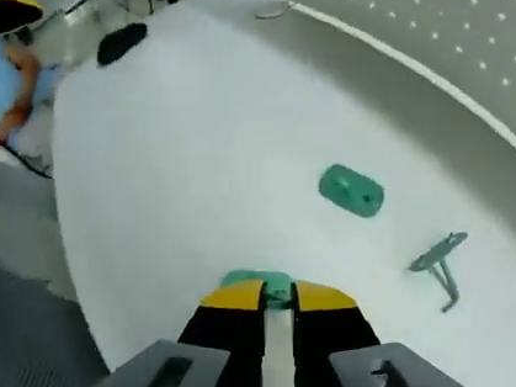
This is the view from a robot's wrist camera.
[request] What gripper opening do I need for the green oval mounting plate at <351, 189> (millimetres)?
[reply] 25 mm
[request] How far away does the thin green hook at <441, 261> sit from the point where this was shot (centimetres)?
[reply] 12.8 cm
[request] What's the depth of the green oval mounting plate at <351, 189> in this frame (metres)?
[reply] 0.166 m
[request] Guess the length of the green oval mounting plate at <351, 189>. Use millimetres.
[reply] 46 mm
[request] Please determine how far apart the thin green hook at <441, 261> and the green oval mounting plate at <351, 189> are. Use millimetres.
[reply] 77 mm
